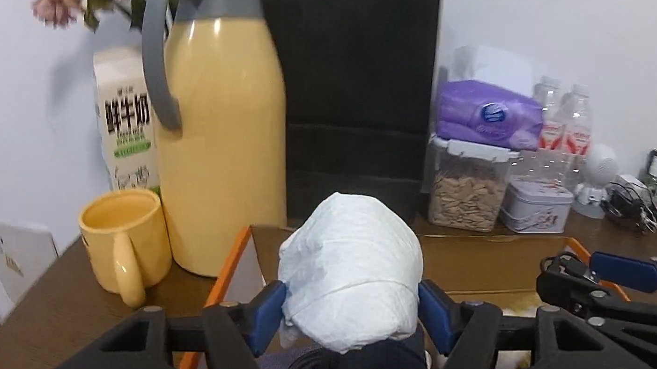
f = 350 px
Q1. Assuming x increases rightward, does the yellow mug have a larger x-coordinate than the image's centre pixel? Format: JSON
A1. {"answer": "no"}

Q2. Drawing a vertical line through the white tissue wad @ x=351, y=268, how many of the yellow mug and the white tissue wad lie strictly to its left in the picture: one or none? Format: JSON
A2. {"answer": "one"}

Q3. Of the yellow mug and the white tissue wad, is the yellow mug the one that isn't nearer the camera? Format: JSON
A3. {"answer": "yes"}

